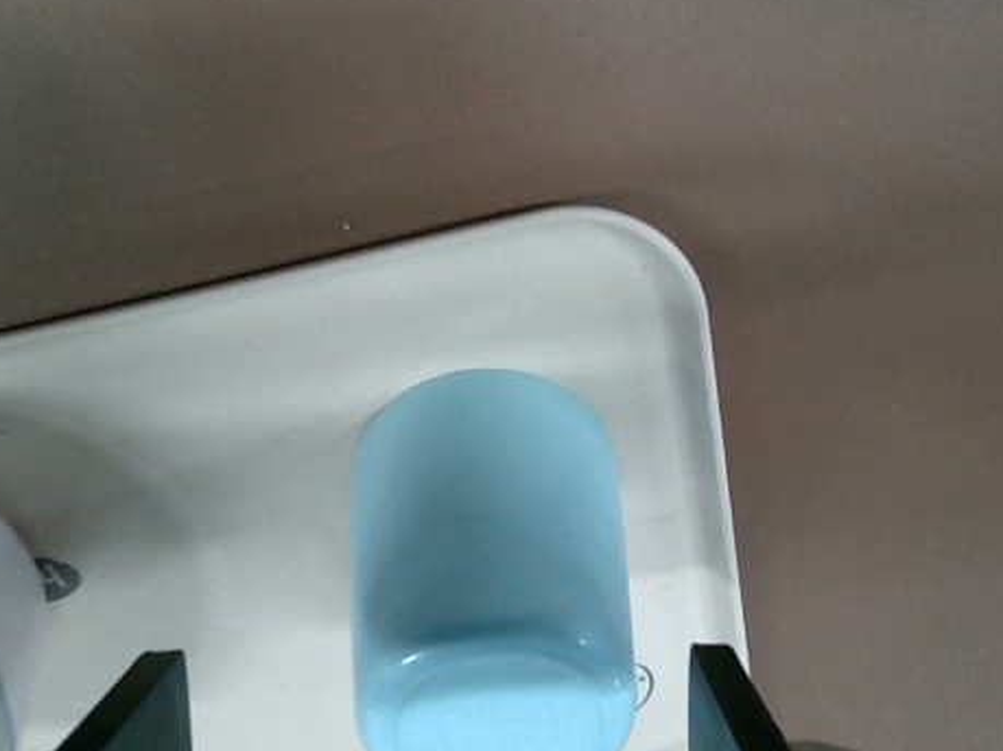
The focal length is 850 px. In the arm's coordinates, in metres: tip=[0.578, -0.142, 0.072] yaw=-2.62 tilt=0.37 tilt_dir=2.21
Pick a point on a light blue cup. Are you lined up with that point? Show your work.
Light blue cup: pixel (492, 583)
Where the gripper would land: (443, 663)
Error right in the image ≈ 0.010 m
Error up in the image ≈ 0.014 m
Image right, in the arm's axes = (cos(yaw), sin(yaw)) = (cos(-2.62), sin(-2.62)) = (-0.867, -0.498)
Image up, in the arm's axes = (-sin(yaw), cos(yaw)) = (0.498, -0.867)
Move = error right * image right + error up * image up = 0.010 * (-0.867, -0.498) + 0.014 * (0.498, -0.867) = (-0.002, -0.017) m
Target = tip + move = (0.578, -0.142) + (-0.002, -0.017) = (0.576, -0.159) m
Distance to move = sqrt((-0.002)^2 + (-0.017)^2) = 0.017 m
Lined up (within 0.02 m)? 0.017 < 0.02, so yes
